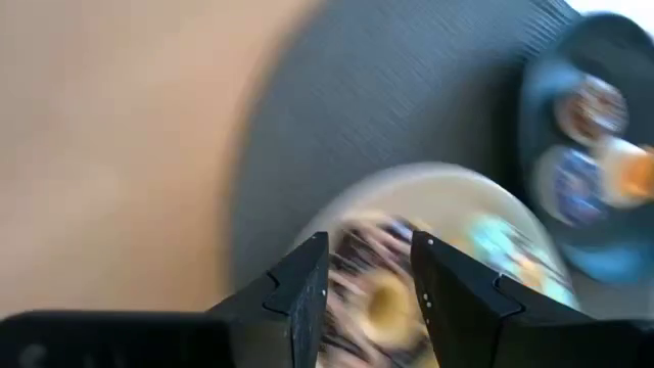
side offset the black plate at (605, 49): 7.6 in right
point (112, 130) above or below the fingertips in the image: above
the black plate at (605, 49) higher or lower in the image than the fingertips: higher
